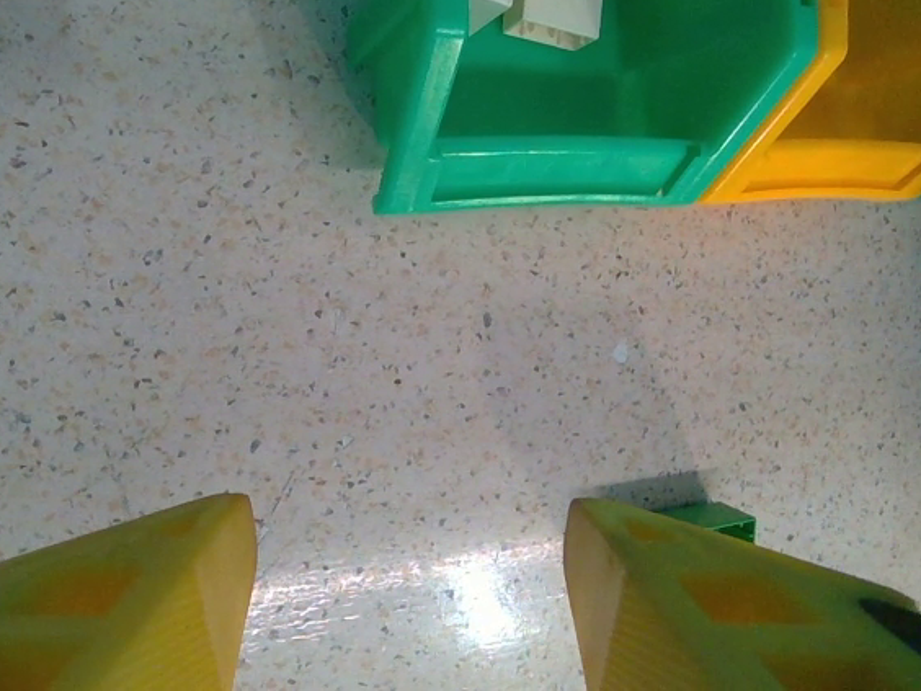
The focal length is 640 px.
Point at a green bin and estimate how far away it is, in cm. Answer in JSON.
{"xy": [492, 118], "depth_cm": 23.2}
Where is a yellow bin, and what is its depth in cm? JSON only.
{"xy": [851, 102], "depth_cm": 28.3}
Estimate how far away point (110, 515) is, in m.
0.200
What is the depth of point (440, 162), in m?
0.181
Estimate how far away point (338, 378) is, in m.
0.222
